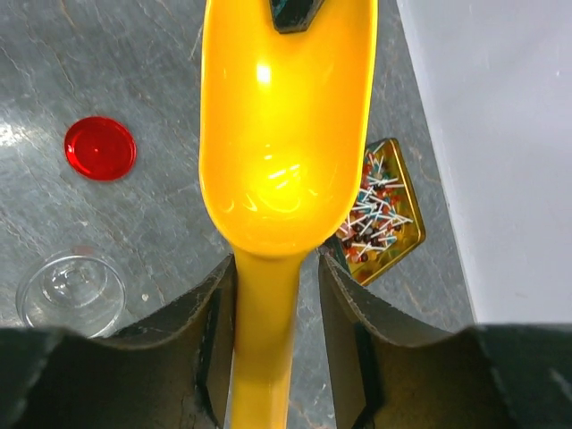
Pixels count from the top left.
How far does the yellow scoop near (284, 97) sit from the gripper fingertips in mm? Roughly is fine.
67
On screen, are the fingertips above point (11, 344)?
yes
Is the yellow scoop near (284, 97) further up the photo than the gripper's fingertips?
yes
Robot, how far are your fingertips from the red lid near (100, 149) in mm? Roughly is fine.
289
